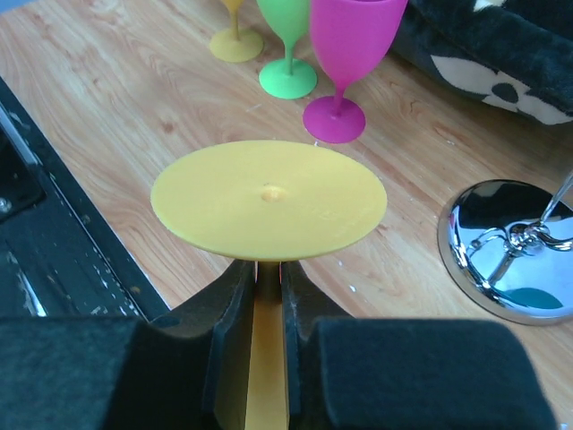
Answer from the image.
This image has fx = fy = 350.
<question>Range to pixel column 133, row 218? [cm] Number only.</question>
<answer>35.2</answer>
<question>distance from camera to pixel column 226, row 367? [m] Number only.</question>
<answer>0.072</answer>
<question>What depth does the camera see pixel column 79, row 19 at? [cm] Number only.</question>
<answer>50.3</answer>
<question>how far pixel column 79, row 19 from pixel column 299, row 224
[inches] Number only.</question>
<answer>22.8</answer>
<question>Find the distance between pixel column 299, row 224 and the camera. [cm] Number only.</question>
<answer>10.0</answer>
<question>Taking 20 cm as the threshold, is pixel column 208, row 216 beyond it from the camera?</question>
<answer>No.</answer>
